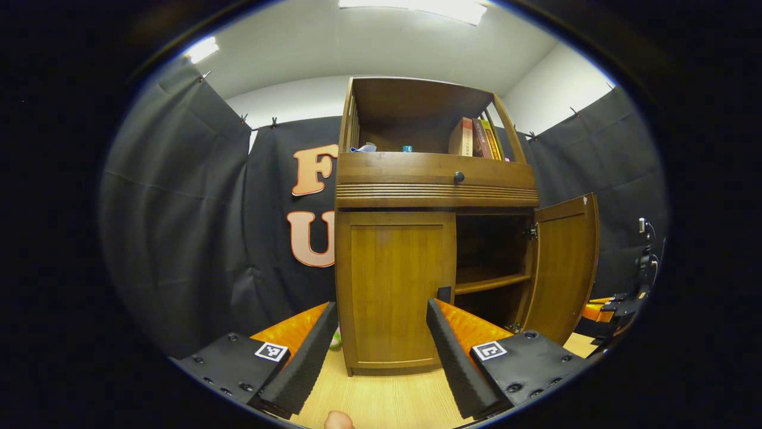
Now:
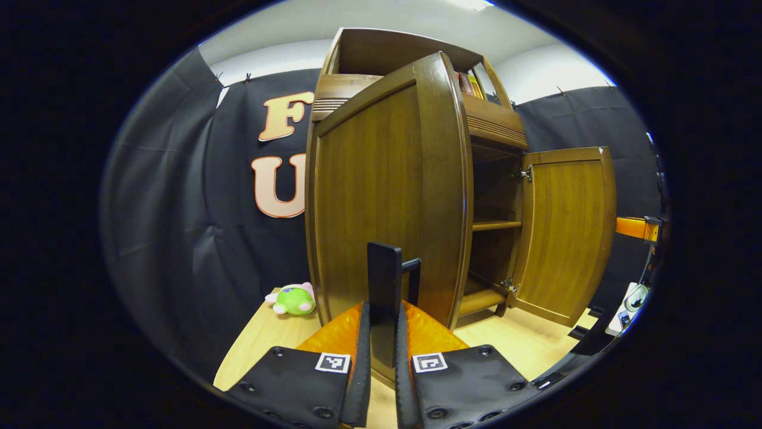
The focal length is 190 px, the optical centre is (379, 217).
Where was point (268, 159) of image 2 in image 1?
[302, 213]
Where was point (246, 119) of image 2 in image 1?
[278, 169]
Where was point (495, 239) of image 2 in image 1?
[509, 290]
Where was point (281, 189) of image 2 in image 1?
[315, 242]
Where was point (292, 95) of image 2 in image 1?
[319, 147]
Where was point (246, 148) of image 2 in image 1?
[281, 199]
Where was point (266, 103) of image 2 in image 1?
[296, 155]
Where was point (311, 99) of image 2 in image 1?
[336, 153]
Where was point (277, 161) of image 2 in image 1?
[310, 216]
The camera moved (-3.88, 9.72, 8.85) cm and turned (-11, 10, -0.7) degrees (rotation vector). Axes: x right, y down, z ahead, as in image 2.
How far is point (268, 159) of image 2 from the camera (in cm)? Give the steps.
Match in image 1: (302, 213)
Lens distortion: too large to triangulate
Estimated depth ≈ 72.6 cm
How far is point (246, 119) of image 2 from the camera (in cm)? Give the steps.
Match in image 1: (278, 169)
Lens distortion: too large to triangulate
Estimated depth ≈ 67.8 cm
